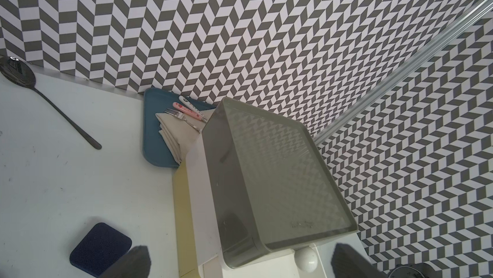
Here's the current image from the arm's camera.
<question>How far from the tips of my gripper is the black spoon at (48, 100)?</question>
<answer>My estimate: 16.7 inches.</answer>
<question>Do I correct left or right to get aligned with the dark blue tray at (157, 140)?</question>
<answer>My answer: left.</answer>
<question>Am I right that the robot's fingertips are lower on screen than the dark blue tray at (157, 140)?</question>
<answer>Yes.</answer>
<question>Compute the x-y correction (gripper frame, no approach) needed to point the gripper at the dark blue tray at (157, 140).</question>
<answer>It's 6.3 inches left and 4.2 inches down in the gripper's frame.</answer>
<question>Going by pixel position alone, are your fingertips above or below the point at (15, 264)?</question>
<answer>In the 2D image, the fingertips are above the point at (15, 264).</answer>
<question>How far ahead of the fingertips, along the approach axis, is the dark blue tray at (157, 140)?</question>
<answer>About 12.4 inches along the axis.</answer>
